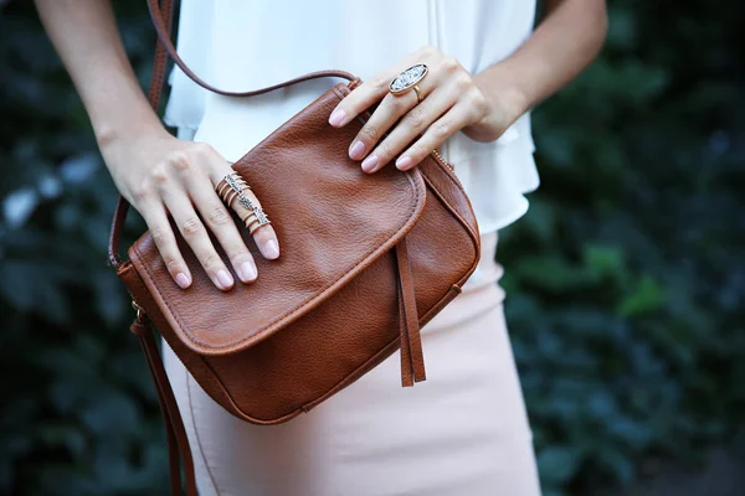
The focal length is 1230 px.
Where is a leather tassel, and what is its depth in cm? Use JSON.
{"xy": [409, 323], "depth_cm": 98.6}
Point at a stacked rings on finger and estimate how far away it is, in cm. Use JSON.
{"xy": [236, 192], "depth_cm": 97.8}
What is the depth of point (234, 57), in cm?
106.3
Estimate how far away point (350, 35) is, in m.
1.045
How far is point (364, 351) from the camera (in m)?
0.998
